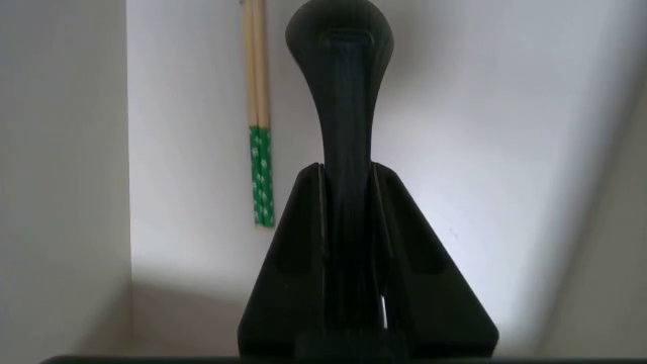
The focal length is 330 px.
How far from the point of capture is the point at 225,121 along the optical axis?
22.8cm

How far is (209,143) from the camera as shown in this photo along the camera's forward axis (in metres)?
0.235
